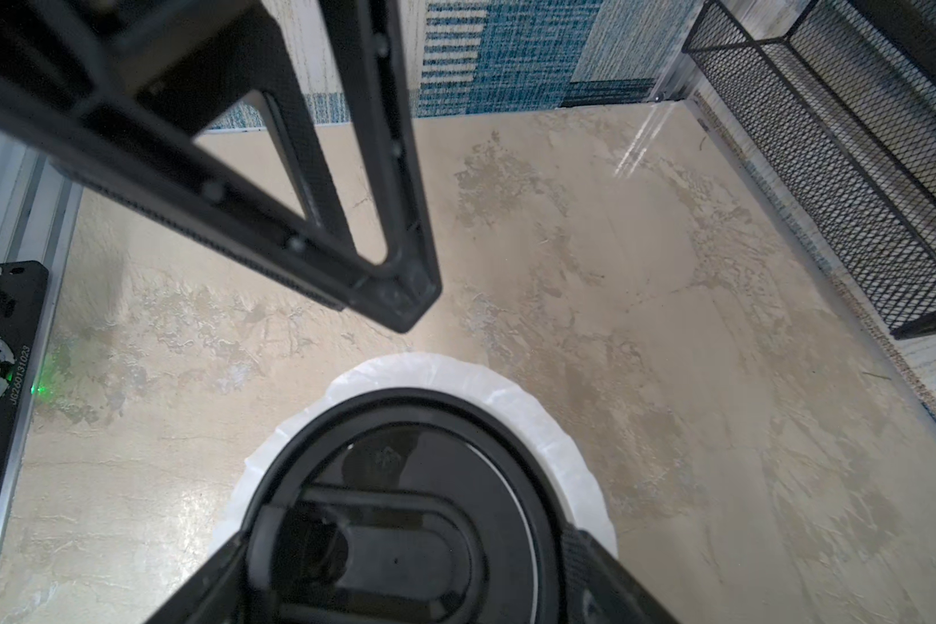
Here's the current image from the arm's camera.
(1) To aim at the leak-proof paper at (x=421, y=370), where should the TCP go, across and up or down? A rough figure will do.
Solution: right 0cm, up 2cm
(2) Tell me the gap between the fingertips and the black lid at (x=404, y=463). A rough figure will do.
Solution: 2cm
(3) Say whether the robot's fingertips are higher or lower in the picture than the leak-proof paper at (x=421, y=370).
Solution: lower
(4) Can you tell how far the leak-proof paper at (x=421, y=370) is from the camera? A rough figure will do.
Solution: 13cm
